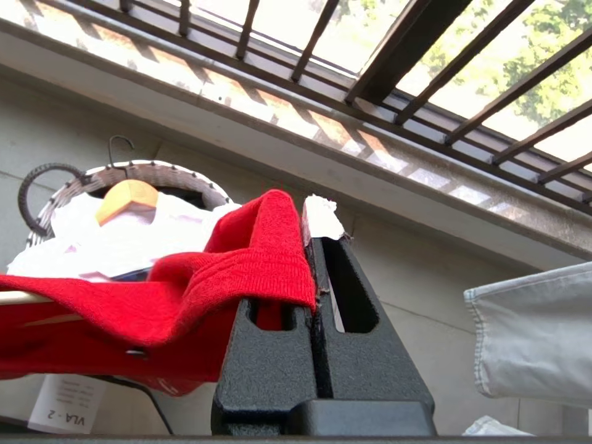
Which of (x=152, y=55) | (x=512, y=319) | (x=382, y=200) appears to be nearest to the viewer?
(x=512, y=319)

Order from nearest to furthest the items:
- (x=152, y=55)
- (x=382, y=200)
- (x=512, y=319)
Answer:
1. (x=512, y=319)
2. (x=152, y=55)
3. (x=382, y=200)

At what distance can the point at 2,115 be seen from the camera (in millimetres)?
995

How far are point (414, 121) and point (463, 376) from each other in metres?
0.71

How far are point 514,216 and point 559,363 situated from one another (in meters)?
0.52

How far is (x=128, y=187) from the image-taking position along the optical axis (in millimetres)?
700

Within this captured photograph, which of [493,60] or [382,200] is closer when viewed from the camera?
[493,60]

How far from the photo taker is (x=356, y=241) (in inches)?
45.90

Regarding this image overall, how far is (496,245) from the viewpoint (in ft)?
3.78

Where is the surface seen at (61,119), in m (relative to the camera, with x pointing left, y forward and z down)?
(0.642, 1.039, -0.281)

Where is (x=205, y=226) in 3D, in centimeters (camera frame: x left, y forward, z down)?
(16.2, 69.7, 0.8)

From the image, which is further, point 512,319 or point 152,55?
point 152,55

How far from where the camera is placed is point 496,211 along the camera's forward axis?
3.277 ft

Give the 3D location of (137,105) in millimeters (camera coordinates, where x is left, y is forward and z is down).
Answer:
(400, 975, -294)

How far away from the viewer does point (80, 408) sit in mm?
652

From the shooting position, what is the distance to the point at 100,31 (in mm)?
839

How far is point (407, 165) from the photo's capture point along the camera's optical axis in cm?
96.7

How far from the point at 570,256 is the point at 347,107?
0.71 meters

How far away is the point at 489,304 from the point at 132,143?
3.065ft

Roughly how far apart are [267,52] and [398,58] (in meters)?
0.28

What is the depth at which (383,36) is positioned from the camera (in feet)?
2.73

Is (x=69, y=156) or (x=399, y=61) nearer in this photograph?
(x=399, y=61)

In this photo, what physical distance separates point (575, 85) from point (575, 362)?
512 mm
